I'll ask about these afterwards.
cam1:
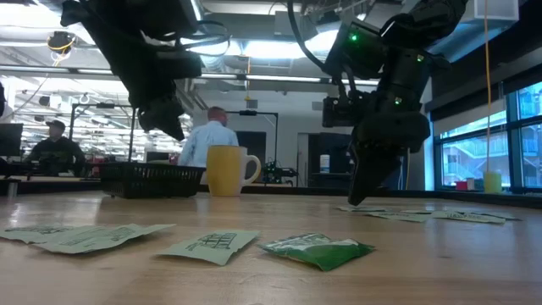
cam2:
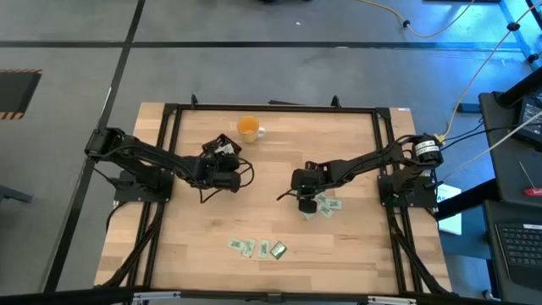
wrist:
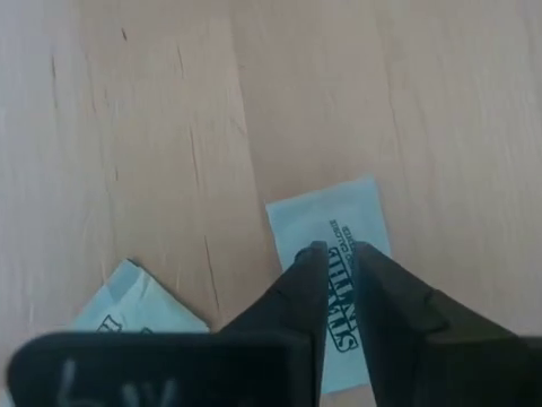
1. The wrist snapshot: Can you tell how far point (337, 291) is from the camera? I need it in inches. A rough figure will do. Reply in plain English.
Along the camera's viewing axis, point (337, 291) is 4 inches out.
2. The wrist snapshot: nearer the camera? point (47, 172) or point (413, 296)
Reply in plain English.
Of point (47, 172) and point (413, 296), nearest the camera position is point (413, 296).
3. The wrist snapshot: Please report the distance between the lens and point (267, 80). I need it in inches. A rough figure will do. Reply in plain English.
The depth at point (267, 80) is 5 inches.
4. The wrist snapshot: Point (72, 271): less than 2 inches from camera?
Nope.
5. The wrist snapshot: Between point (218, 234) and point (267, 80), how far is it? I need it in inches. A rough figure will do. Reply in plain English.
The direct distance between point (267, 80) and point (218, 234) works out to 2 inches.
